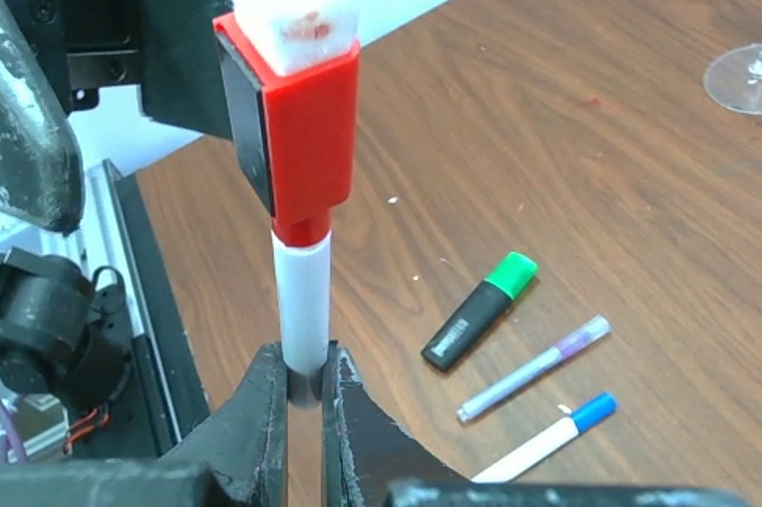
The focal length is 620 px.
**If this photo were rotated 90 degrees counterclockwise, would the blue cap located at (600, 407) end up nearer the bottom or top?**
top

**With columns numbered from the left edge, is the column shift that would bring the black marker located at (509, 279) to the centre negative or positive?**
negative

